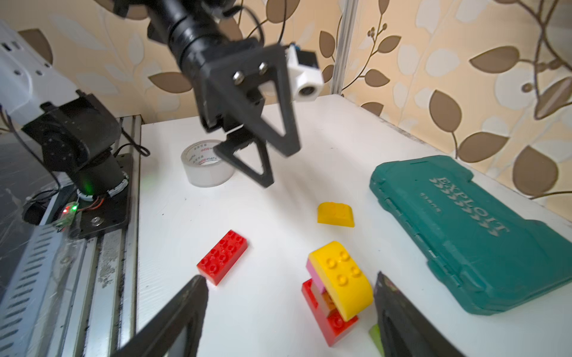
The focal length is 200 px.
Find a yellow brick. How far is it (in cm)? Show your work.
Pixel: (344, 280)
Endpoints: (325, 289), (360, 269)
Apparent size = √((360 - 325)² + (289 - 269)²) = 40 px
Physical size ≈ 3.7 cm
Distance = focal length · physical size / apparent size = 200 · 3.7 / 40 = 18.5 cm
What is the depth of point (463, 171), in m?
0.390
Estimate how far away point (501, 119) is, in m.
0.462
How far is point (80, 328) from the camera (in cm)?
22.4
